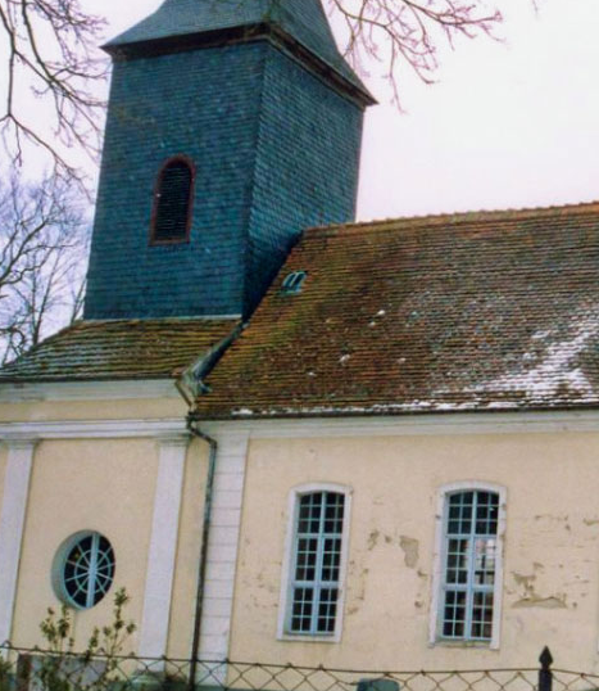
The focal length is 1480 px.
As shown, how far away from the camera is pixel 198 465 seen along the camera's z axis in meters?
22.7

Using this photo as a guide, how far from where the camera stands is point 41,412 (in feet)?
79.7

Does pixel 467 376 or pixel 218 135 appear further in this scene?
pixel 218 135

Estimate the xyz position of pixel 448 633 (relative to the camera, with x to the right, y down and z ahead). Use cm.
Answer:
(204, 395, 2045)

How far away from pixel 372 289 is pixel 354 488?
437 cm

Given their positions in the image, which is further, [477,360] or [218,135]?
[218,135]

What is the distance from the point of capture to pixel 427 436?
2101 centimetres

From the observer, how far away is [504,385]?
20700mm

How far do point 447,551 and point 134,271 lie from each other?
8.72m

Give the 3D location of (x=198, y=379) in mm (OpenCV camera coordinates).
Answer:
(-1591, 533, 23197)

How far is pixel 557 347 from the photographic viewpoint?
69.5 feet

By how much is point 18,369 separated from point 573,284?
371 inches

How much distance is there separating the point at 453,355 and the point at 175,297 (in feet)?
19.4

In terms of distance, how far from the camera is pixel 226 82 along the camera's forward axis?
26.5 meters

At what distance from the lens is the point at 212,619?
21864mm

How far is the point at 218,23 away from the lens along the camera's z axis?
26.4 meters

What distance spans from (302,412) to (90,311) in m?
6.54

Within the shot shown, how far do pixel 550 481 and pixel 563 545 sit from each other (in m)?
0.89

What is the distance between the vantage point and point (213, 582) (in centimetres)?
2202

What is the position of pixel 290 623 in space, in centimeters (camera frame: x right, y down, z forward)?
(-13, 402, 2153)
